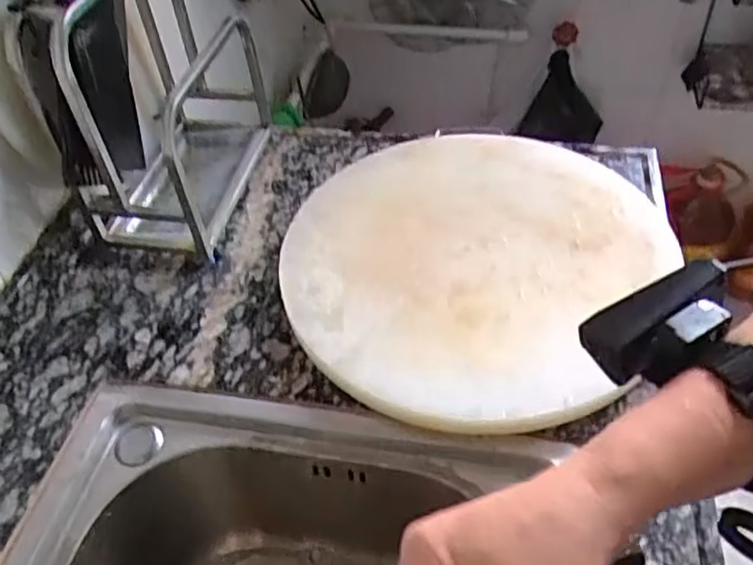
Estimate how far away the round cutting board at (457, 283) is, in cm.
63.7
